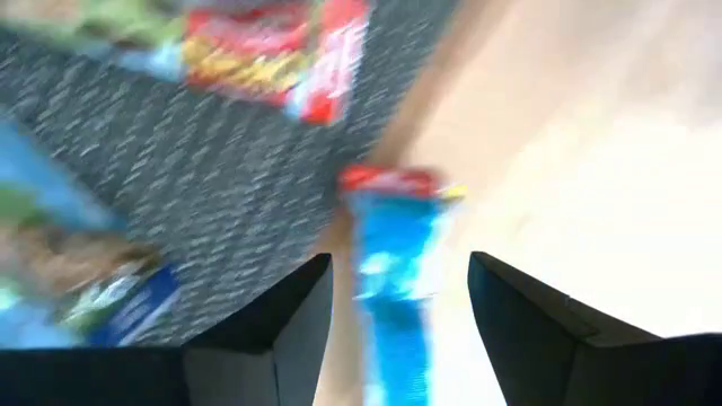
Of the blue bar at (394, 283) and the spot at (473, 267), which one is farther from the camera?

the blue bar at (394, 283)

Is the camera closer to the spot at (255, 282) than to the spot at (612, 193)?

yes

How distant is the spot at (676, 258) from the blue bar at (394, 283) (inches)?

6.7 in

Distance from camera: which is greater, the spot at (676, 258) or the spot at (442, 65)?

the spot at (676, 258)

